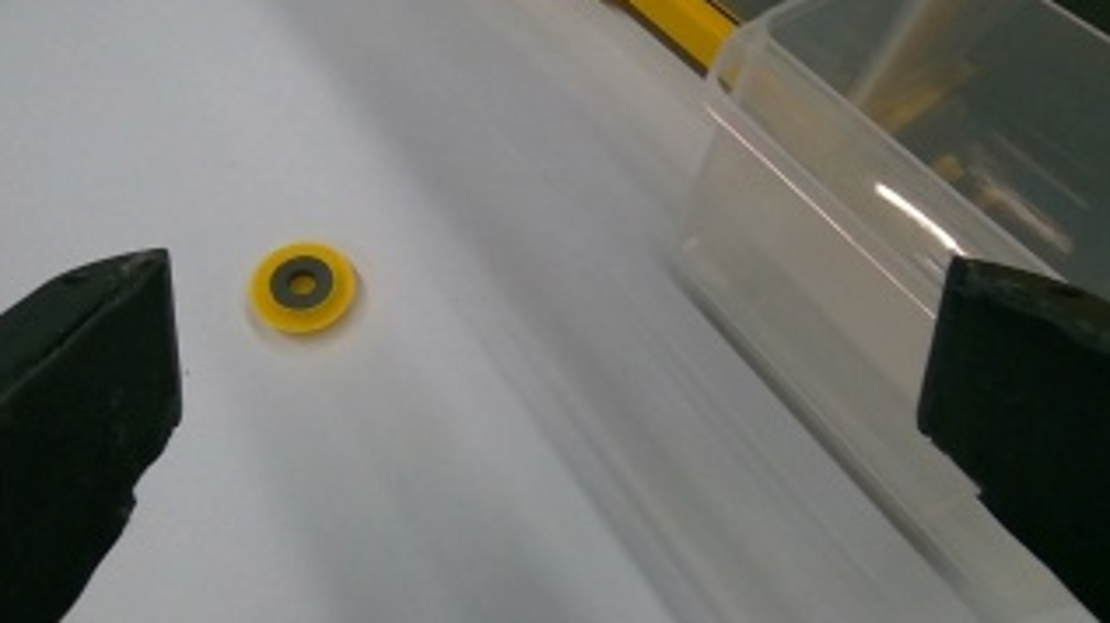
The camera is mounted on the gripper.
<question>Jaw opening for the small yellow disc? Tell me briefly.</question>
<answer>2.9 centimeters wide.</answer>
